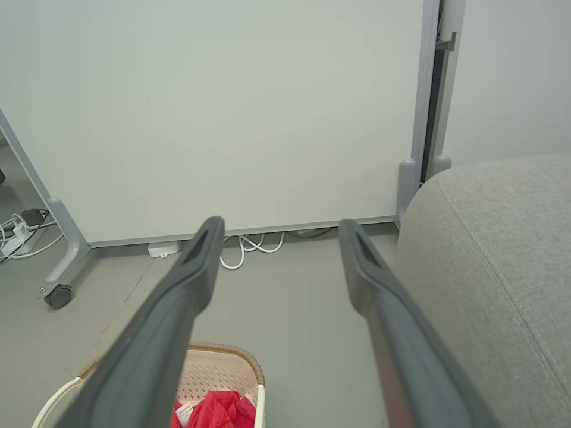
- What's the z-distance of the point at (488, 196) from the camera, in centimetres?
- About 34.4cm.
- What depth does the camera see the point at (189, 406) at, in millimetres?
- About 469mm.
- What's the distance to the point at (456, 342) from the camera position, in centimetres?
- About 28.0cm.
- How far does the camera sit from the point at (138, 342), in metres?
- About 0.062m.
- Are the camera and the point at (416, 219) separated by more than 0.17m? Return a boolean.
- True
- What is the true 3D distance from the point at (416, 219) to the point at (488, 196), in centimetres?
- About 10.2cm.
